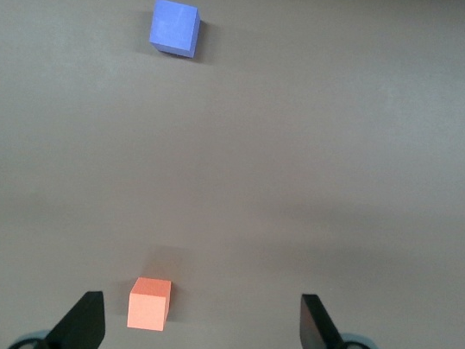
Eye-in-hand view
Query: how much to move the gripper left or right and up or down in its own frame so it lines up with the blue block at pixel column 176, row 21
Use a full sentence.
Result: The sideways and vertical offset from the gripper's axis to the blue block at pixel column 176, row 21 is 5.8 cm left and 24.6 cm up.
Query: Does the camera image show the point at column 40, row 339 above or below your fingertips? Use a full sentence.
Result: In the camera image, the point at column 40, row 339 is below the fingertips.
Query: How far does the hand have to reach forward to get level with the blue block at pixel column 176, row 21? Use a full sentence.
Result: Along where the gripper points, the separation between its tips and the blue block at pixel column 176, row 21 is 34.0 cm.
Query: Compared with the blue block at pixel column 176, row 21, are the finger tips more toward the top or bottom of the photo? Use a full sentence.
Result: The finger tips are closer to the bottom edge than the blue block at pixel column 176, row 21.
